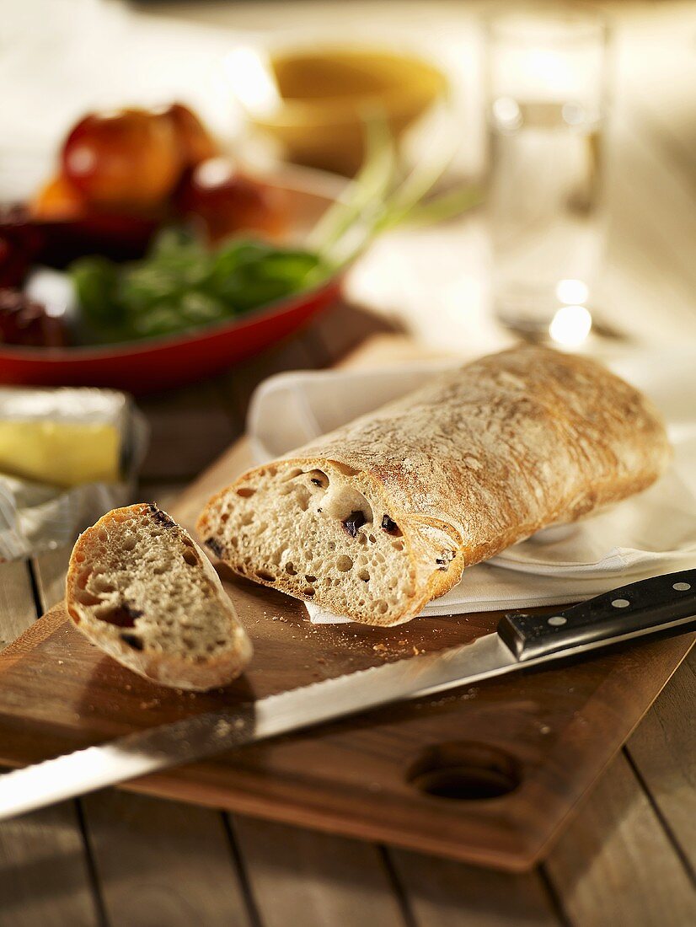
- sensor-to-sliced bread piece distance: 60.8 cm
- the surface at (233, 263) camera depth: 82.7 cm
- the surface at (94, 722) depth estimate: 58.9 cm
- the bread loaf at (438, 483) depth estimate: 63.0 cm
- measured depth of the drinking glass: 83.4 cm
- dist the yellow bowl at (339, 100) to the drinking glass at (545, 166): 25.2 cm
